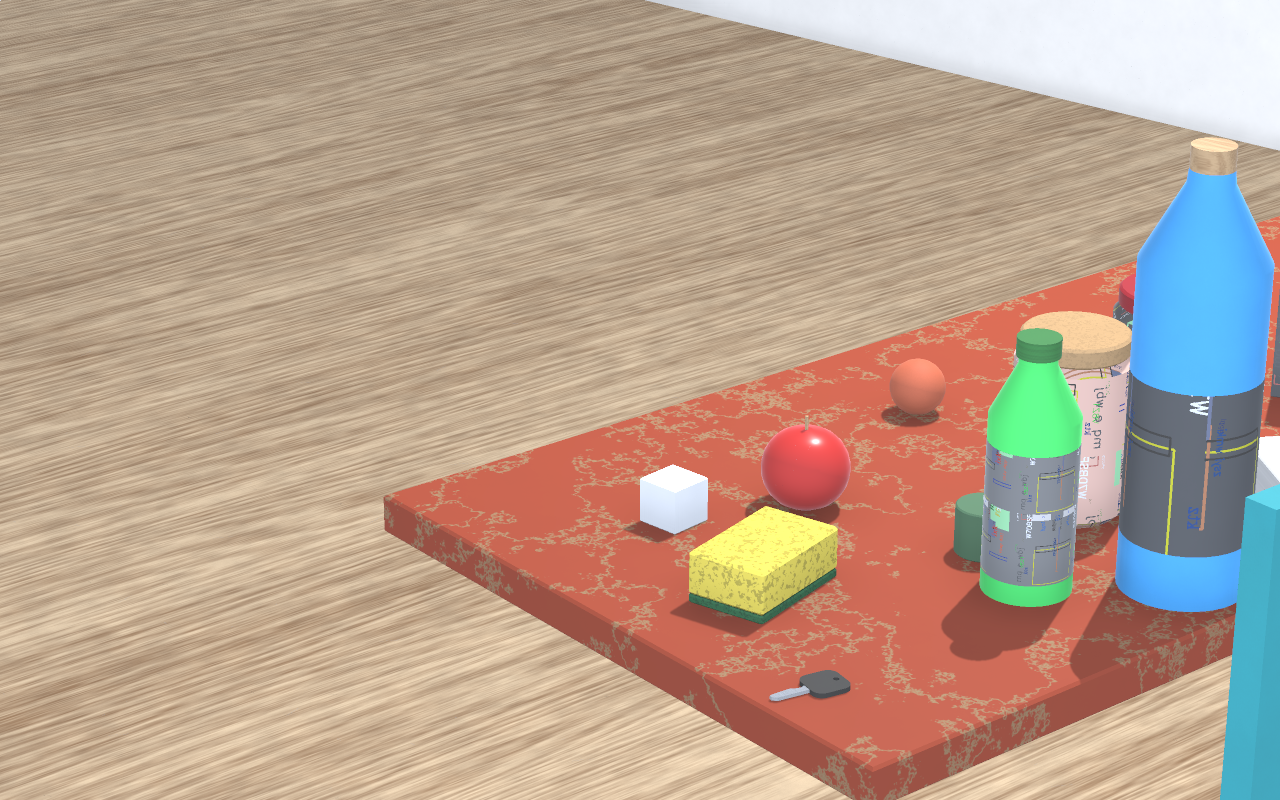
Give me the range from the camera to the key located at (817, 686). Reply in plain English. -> Measured from the camera, the key located at (817, 686) is 1.97 m away.
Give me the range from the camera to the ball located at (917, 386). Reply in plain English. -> Measured from the camera, the ball located at (917, 386) is 2.36 m away.
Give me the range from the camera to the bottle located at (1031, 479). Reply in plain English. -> Measured from the camera, the bottle located at (1031, 479) is 2.05 m away.
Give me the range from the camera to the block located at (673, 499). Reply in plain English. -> Measured from the camera, the block located at (673, 499) is 2.17 m away.
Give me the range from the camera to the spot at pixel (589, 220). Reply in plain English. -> Measured from the camera, the spot at pixel (589, 220) is 5.40 m away.
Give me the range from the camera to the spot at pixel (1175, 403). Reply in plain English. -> Measured from the camera, the spot at pixel (1175, 403) is 2.02 m away.
